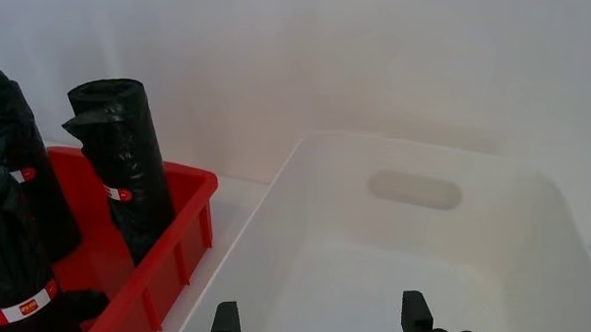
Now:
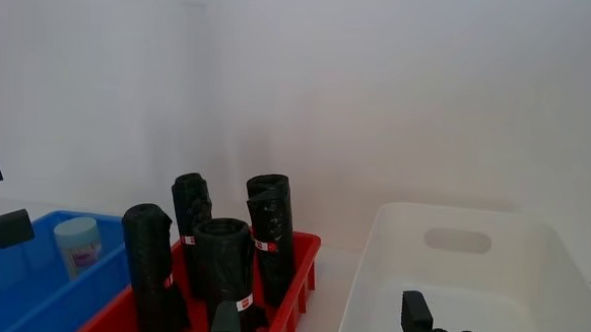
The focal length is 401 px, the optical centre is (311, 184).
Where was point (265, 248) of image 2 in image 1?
[116, 196]
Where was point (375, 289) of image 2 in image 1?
[291, 254]
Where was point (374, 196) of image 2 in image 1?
[307, 117]
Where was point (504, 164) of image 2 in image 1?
[495, 80]
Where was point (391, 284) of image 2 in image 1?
[317, 244]
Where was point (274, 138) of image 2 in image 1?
[163, 23]
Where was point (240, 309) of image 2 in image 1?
[18, 317]
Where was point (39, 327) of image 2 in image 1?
out of view
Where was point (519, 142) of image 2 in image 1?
[524, 46]
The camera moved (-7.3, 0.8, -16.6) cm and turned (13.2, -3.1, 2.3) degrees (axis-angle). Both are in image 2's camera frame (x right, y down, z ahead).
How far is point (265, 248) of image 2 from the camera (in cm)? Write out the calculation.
Match in image 1: (116, 196)
Lens distortion: small
Without the rotation = (116, 196) rotated by (-13.2, 3.1, -2.3) degrees = (138, 297)
Shift in x = 138 − 265 = -127 px
Pixels from centre = 138 − 311 = -173 px
Depth = (focal length × move right − pixels from centre × move ahead) / shift = (401 × (-7.3) − (-173) × (-16.6)) / (-127) = (-2927.3 − 2871.8) / (-127) = -5799.1 / (-127) = 45.7 cm
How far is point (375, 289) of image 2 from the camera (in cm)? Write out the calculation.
Match in image 1: (291, 254)
Lens distortion: small
Without the rotation = (291, 254) rotated by (-13.2, 3.1, -2.3) degrees = (317, 355)
Shift in y = 355 − 289 = 66 px
Pixels from centre = 355 − 184 = 171 px
Depth = (focal length × move down − pixels from centre × move ahead) / shift = (401 × 0.8 − 171 × (-16.6)) / 66 = (320.8 − (-2838.6)) / 66 = 3159.4 / 66 = 47.9 cm
